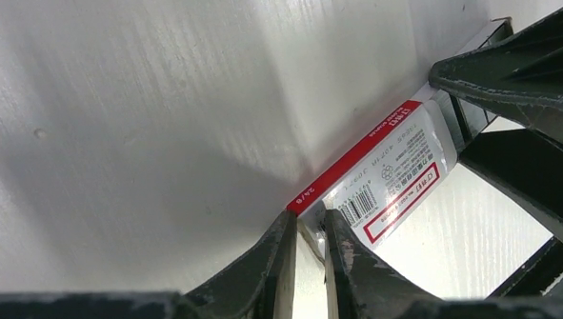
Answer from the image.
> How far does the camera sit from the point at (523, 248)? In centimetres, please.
25.0
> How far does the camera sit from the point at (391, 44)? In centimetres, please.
15.7
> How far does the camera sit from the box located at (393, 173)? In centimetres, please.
15.8
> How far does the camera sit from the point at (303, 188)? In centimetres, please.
15.3
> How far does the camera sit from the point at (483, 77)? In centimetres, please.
14.3
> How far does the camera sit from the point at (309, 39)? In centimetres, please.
13.9
